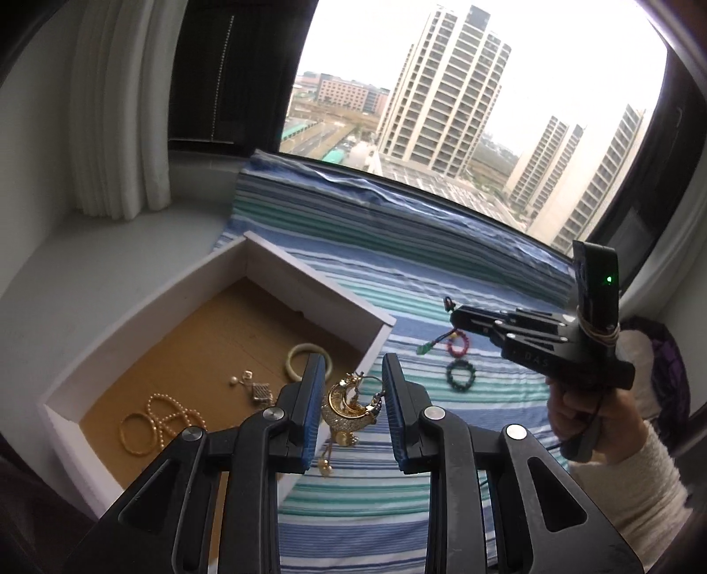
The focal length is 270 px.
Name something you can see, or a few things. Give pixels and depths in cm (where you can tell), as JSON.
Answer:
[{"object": "dark bead bracelet", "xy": [460, 375]}, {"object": "pale green bangle", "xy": [288, 365]}, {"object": "white box", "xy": [309, 292], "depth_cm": 45.8}, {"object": "striped cloth", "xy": [354, 521], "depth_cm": 27.5}, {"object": "silver earring", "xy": [259, 391], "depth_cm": 36.4}]

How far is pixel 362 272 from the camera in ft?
2.088

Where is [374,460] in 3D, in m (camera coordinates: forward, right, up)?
(0.350, 0.034, -0.250)

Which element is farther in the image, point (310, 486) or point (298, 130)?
point (298, 130)

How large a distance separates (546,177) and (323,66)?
0.805 m

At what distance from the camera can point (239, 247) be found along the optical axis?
45.4 cm

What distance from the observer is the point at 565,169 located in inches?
26.61

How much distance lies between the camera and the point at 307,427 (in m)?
0.072

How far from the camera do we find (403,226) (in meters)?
0.690

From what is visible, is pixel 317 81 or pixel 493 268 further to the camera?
pixel 493 268

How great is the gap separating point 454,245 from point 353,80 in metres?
0.546

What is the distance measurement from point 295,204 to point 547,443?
0.833m

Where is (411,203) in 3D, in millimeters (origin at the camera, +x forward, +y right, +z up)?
(704, 162, 243)

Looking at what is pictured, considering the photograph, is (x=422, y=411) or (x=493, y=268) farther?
(x=493, y=268)

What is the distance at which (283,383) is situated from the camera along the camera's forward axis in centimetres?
39.8

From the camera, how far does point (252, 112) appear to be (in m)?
0.599

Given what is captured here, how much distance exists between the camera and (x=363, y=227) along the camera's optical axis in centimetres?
68.5

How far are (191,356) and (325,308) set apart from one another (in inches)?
9.51
